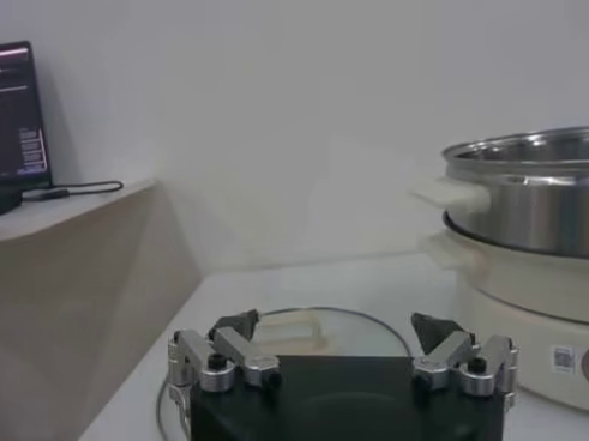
1. I need to know which of the spot at (160, 171) and the spot at (576, 339) is farther from the camera.
The spot at (160, 171)
2. How far off is the spot at (445, 72) from whoever took this picture?
65.8 cm
3. Could you estimate how far the spot at (463, 103) is from the camera?
66.6 cm
4. From the camera's point of view, which is nearer: the spot at (50, 260) or the spot at (274, 52)?
The spot at (274, 52)
5. The spot at (140, 165) is how far from the camera?
77.3 cm
6. What is the direct line distance between the spot at (140, 165) and the spot at (50, 260)?
29.2 cm
